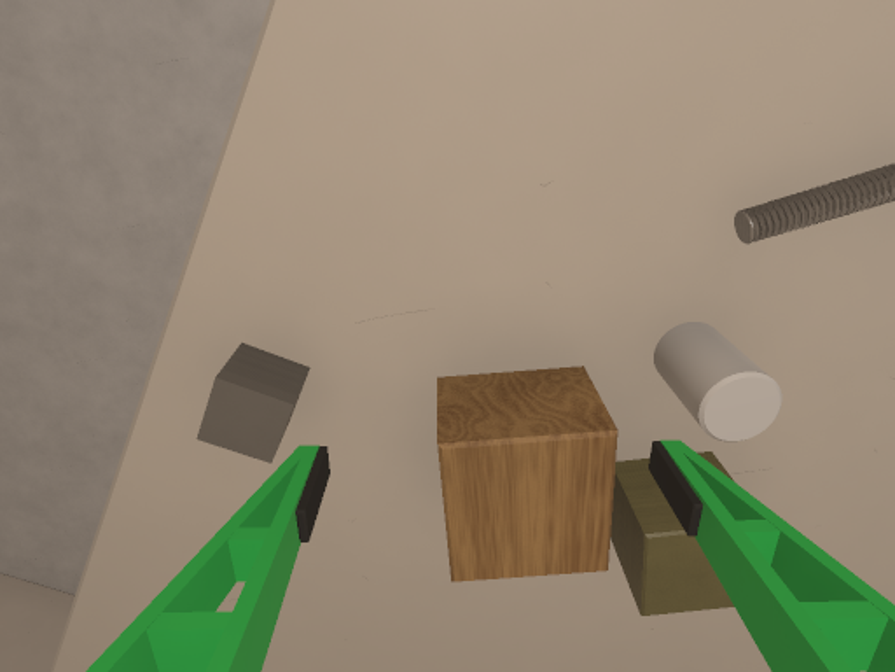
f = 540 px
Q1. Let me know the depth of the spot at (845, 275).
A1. 20.0 centimetres

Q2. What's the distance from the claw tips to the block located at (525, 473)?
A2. 6.1 centimetres

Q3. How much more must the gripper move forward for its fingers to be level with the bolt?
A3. 7.2 centimetres

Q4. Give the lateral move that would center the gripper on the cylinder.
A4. 7.6 centimetres right

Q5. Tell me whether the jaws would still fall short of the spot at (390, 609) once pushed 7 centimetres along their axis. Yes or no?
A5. Yes

